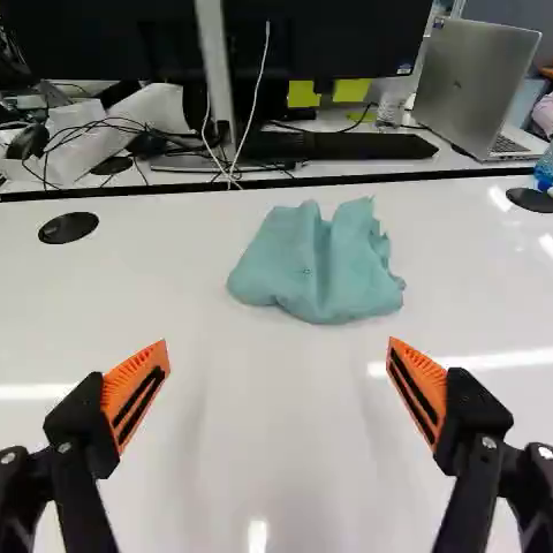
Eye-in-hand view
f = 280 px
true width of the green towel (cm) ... 21.1
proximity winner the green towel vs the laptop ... green towel
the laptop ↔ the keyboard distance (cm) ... 30.7
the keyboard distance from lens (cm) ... 60.6
